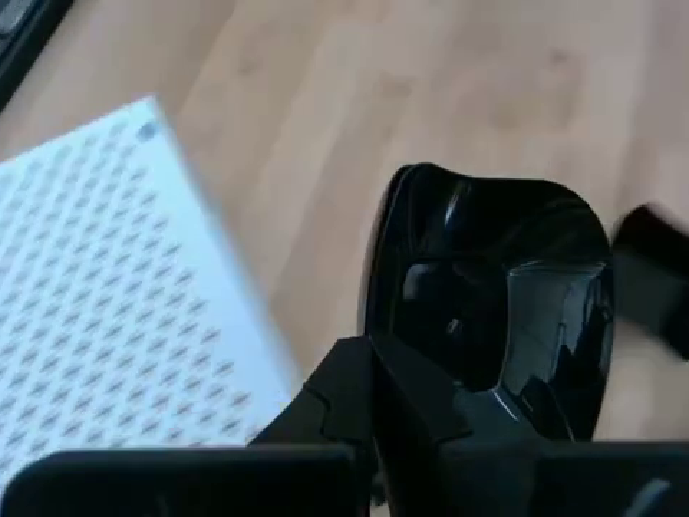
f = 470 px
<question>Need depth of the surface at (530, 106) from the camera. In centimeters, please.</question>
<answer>42.3 cm</answer>
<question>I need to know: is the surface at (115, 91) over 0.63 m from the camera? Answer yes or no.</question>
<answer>no</answer>
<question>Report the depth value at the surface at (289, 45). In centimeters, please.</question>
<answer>44.2 cm</answer>
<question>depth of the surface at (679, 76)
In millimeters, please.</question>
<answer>436 mm</answer>
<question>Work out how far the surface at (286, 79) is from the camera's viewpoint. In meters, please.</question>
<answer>0.429 m</answer>
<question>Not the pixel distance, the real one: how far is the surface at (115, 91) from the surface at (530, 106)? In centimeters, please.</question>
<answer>38.0 cm</answer>
